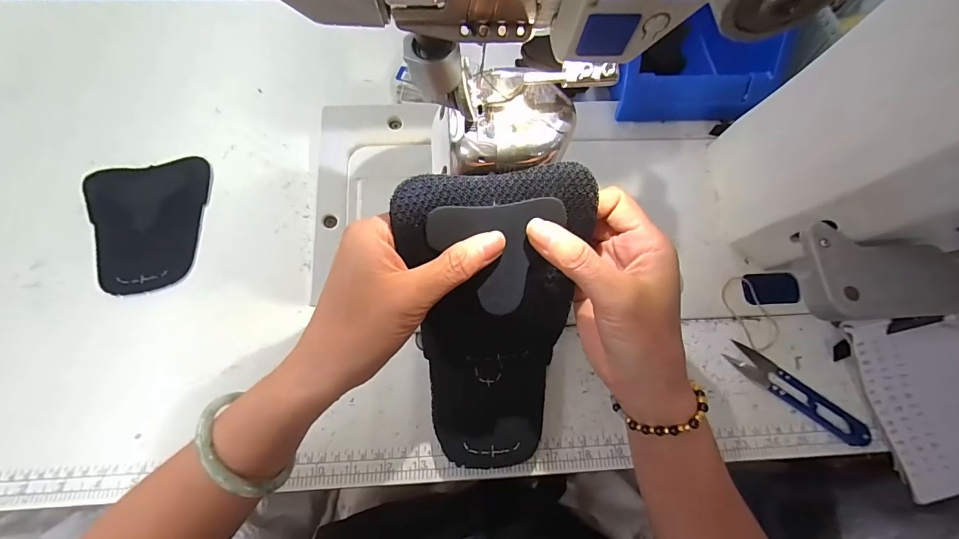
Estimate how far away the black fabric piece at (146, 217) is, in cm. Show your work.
Edge pixels: (146, 167), (146, 292)
Physical span ≈ 11.6 cm
Span in the image = 292 - 167 = 125 px
Focal length ≈ 410 px
Depth = focal length · physical span / span in the image = 410 · 11.6 / 125 = 38.0 cm
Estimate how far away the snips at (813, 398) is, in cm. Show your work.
Edge pixels: (731, 341), (871, 435)
Physical span ≈ 14.4 cm
Span in the image = √((871 - 731)² + (435 - 341)²) = 169 px
Depth = focal length · physical span / span in the image = 410 · 14.4 / 169 = 34.9 cm
